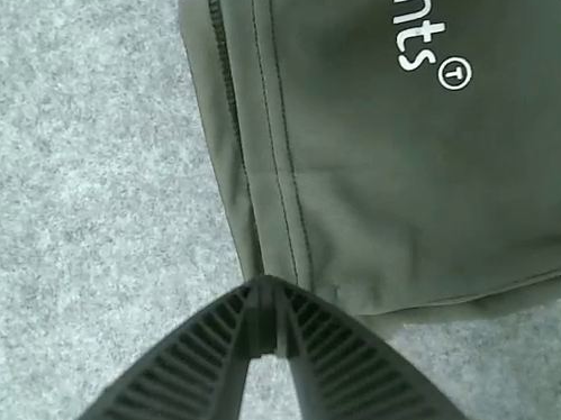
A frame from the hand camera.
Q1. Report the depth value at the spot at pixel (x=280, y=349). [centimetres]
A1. Approx. 12.0 centimetres.

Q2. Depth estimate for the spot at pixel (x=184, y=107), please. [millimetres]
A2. Approx. 206 millimetres.

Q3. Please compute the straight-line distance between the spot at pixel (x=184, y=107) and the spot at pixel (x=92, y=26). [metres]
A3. Approx. 0.047 metres.

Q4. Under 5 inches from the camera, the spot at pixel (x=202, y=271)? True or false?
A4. False.

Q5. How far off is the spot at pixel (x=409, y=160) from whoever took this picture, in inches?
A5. Approx. 7.6 inches.

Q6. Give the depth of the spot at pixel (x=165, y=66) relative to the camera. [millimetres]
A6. Approx. 203 millimetres.

